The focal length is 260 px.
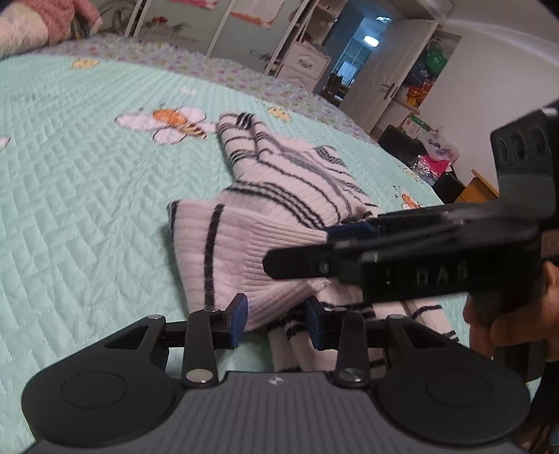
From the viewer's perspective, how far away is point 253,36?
1722 mm

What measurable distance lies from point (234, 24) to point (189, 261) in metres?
2.295

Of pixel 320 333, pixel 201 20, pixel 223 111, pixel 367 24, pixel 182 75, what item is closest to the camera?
pixel 320 333

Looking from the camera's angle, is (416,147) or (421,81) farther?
(421,81)

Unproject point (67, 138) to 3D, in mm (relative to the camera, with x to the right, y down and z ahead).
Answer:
(-245, -116, 219)

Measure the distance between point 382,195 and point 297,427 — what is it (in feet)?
1.783

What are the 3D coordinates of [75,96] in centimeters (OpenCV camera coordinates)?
(-34.1, -24.1, 29.7)

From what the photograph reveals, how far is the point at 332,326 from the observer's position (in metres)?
0.112

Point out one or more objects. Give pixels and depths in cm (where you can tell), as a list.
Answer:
- mint quilted bedspread [87,195]: 18.3 cm
- doorway [360,56]

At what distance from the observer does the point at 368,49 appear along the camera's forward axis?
11.851 ft

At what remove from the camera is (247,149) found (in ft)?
1.037

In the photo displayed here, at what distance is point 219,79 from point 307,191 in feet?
2.234

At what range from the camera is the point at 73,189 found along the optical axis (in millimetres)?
179

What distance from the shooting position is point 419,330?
0.264ft

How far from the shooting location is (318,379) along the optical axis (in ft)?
0.199

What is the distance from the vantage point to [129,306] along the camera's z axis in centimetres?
14.1

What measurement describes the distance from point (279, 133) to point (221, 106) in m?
0.143

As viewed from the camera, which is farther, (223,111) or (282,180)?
(223,111)
